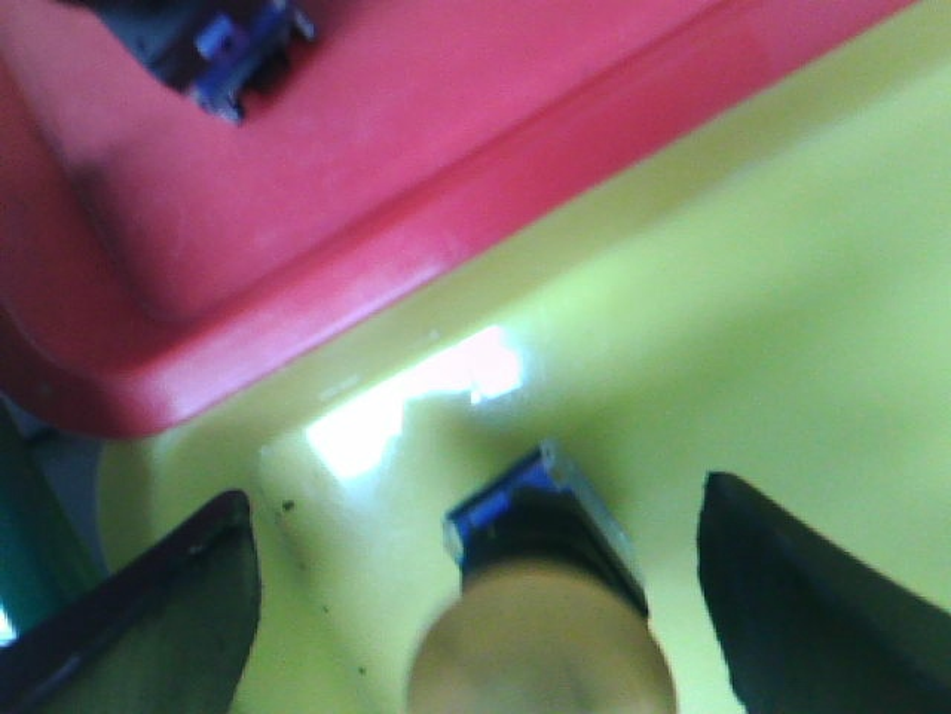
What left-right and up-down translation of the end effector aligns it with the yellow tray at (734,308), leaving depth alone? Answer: right by 5.7 cm, up by 1.8 cm
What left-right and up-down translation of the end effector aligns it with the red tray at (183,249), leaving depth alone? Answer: left by 7.6 cm, up by 2.7 cm
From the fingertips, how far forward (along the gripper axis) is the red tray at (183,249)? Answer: about 8.3 cm
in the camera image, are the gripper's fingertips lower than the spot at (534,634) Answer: no
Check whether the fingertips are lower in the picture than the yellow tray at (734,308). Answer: yes
